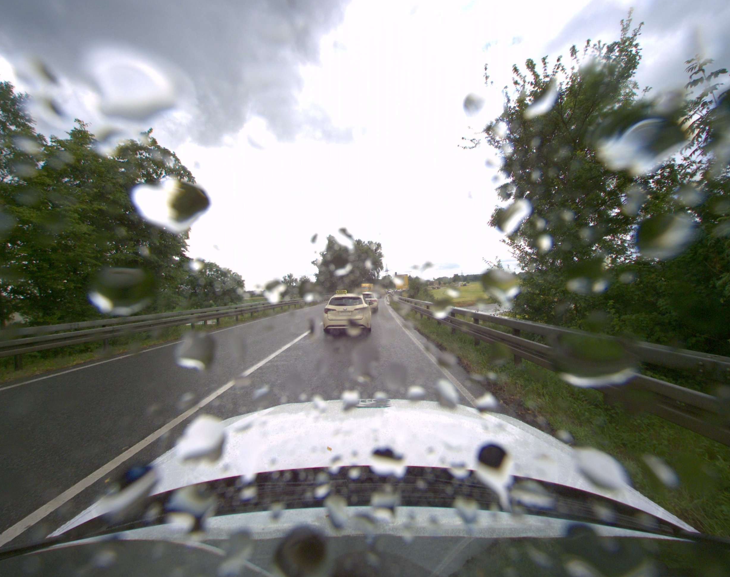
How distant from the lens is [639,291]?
18.7 ft

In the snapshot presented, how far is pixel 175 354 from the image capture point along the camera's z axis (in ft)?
24.0

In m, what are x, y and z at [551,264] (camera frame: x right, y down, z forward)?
(5.06, -0.65, 7.92)

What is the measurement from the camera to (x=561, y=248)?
22.3 feet

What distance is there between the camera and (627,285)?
587cm

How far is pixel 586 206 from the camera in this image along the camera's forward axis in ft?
28.9

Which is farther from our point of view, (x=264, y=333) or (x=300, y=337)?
(x=264, y=333)

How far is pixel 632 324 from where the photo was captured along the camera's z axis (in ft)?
17.0

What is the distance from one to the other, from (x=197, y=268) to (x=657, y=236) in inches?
2102

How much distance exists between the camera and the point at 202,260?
49.4 m

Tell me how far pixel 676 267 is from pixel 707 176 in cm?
151

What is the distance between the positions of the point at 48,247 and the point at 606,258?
49.6 feet

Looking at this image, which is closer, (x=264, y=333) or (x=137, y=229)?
(x=264, y=333)

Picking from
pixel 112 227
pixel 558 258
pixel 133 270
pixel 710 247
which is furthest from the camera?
pixel 133 270

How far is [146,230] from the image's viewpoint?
1204 centimetres

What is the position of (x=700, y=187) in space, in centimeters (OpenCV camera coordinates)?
(493, -147, 431)

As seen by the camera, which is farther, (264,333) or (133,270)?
(133,270)

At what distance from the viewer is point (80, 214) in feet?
31.6

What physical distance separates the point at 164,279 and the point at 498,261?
47.1ft

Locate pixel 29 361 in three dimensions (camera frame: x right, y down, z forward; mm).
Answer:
(-8764, 1884, 7462)

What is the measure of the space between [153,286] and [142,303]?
1792mm

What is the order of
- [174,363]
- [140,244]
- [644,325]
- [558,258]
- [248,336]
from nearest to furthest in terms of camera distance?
[644,325] → [174,363] → [558,258] → [248,336] → [140,244]

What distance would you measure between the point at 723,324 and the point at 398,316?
13.1 meters
